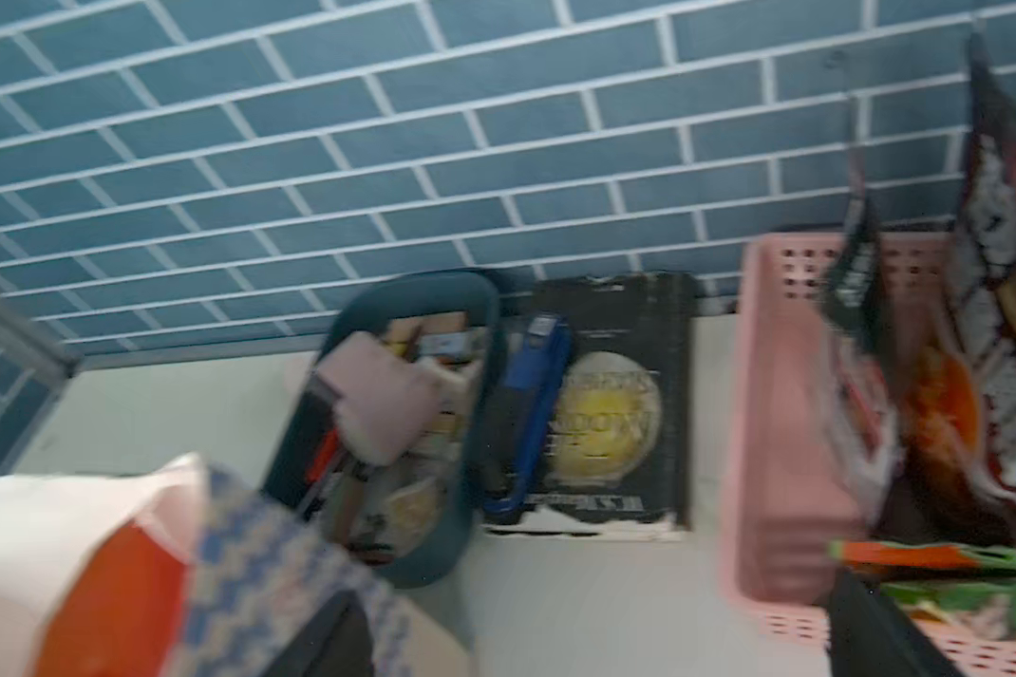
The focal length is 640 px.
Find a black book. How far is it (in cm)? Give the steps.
Location: (611, 404)
Opposite edges: (587, 535), (595, 279)
Size in the image = sqrt((595 - 587)^2 + (535 - 279)^2) = 256 px
Real size: about 21.5 cm
Distance from the camera = focal length * real size / size in the image = 640 * 21.5 / 256 = 53.8 cm
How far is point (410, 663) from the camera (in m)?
0.344
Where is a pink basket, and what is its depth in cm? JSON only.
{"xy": [780, 394], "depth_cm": 49.8}
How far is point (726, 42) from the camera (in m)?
0.423
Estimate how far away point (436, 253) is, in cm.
60.5
